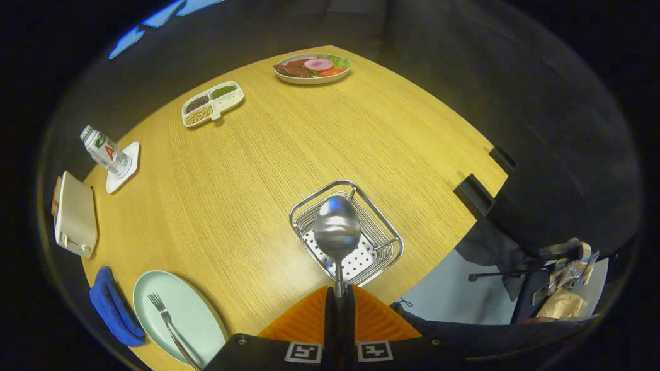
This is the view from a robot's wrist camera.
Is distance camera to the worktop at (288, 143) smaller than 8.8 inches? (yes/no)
No

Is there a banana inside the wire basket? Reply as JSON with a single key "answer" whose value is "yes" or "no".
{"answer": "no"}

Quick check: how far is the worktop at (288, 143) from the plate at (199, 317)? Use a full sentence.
The plate at (199, 317) lies at a distance from the worktop at (288, 143) of about 13.4 inches.

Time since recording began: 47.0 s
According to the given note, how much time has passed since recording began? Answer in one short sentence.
47.0 seconds have passed since recording began.

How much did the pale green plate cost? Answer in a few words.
Can't tell from the photo.

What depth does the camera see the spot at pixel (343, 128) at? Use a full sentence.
As far as I can tell, the spot at pixel (343, 128) is 13.8 inches from the camera.

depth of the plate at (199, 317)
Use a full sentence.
The photo places the plate at (199, 317) at a depth of 6.8 inches.

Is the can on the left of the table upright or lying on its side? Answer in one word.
Upright

